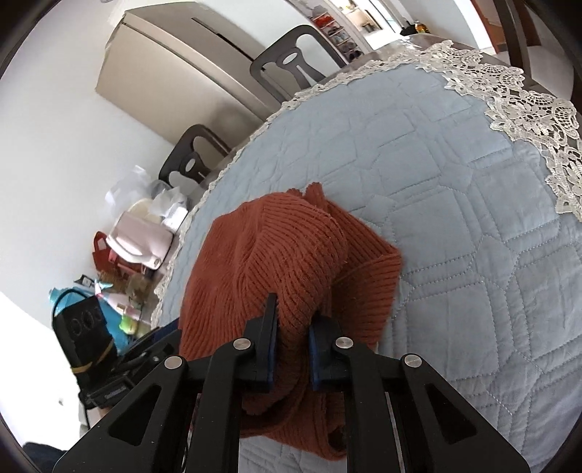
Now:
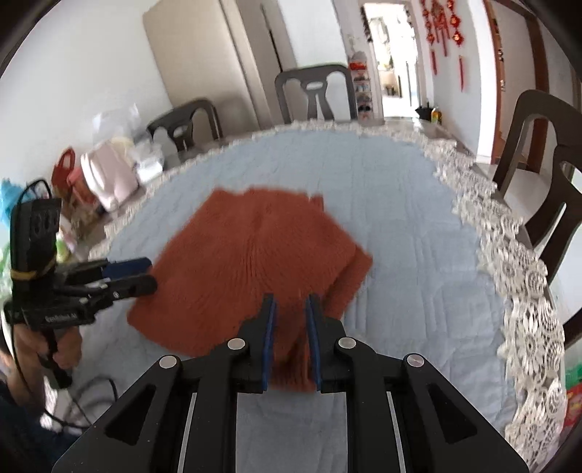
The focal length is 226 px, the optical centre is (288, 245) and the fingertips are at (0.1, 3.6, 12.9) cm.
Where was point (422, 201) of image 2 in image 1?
[447, 131]
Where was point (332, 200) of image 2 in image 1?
[337, 181]
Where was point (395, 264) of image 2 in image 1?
[440, 252]
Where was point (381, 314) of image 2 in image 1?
[429, 340]
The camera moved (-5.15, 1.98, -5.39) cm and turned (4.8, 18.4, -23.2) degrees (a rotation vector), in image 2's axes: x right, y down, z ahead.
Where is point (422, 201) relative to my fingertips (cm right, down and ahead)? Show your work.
Match in image 1: (447, 131)
Lens distortion: too large to triangulate
Estimated depth: about 21.2 cm
Right of the camera: about 14.6 cm
Down from the camera: about -4.8 cm
From the fingertips = (right, down, depth) - fingertips = (14.6, -4.8, 21.2) - (0.1, 3.6, 12.9) = (14.5, -8.4, 8.3) cm
Between the fingers? no
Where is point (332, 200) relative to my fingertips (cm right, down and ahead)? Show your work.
Match in image 1: (337, 181)
Lens distortion: small
Corrected for the turn = (337, 181) rotated by (-4.8, -18.4, 23.2) degrees = (282, 211)
Disparity in x = 282 - 332 = -50 px
Pixels from centre = 282 - 288 = -6 px
Depth = (focal length * move right - pixels from centre * move ahead) / disparity = (226 * (-5.15) - (-6) * (-5.39)) / (-50) = (-1163.9 - 32.34) / (-50) = -1196.24 / (-50) = 23.9 cm
Right of the camera = (x - centre x) * depth / focal length = (332 - 288) * 23.9 / 226 = 4.7 cm
Down from the camera = (y - centre y) * depth / focal length = (200 - 245) * 23.9 / 226 = -4.8 cm
From the fingertips = (right, down, depth) - fingertips = (4.7, -4.8, 23.9) - (0.1, 3.6, 12.9) = (4.6, -8.4, 11.0) cm
Between the fingers? no
